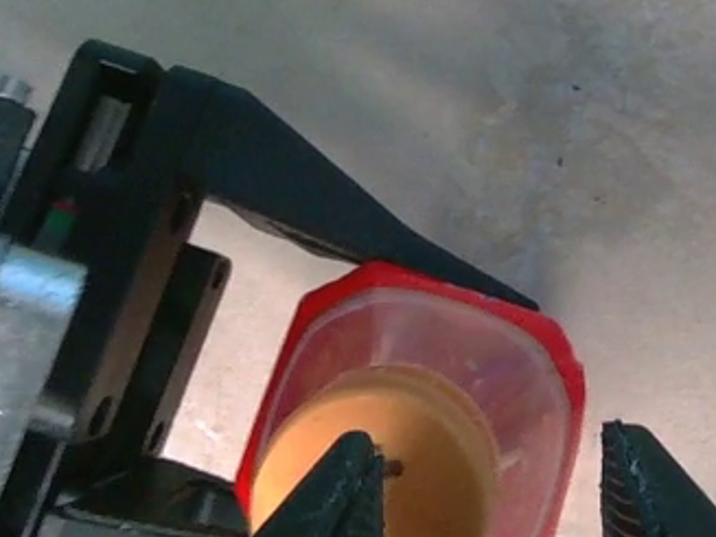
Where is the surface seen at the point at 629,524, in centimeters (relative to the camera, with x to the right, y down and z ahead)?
(2.6, 2.4, 8.1)

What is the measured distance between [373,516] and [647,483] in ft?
0.104

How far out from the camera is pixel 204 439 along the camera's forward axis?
34.2 cm

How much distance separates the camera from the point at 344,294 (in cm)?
16.8

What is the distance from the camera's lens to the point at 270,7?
1.173ft

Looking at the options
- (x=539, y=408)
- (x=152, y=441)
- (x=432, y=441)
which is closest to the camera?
(x=432, y=441)

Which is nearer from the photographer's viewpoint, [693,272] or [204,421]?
[693,272]

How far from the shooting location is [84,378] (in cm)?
16.2

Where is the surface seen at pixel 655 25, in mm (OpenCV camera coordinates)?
(120, -98, 328)

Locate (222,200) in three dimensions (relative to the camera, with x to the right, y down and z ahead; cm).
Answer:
(-2.6, -1.4, 17.2)

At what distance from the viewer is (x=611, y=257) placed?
322 mm

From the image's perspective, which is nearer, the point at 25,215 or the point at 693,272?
the point at 25,215

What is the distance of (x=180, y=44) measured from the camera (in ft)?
1.190

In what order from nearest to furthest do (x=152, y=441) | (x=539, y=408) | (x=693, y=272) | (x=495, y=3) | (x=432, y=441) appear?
(x=432, y=441), (x=539, y=408), (x=152, y=441), (x=693, y=272), (x=495, y=3)

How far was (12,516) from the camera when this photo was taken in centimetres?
16.8

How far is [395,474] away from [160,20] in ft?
0.967

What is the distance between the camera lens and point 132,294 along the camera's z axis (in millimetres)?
167

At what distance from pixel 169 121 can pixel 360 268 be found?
0.149 ft

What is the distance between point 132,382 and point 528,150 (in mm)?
184

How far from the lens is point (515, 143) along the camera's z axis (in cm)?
33.3

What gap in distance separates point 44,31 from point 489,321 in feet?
0.933

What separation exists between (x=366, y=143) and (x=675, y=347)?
143mm

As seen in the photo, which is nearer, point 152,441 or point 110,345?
point 110,345
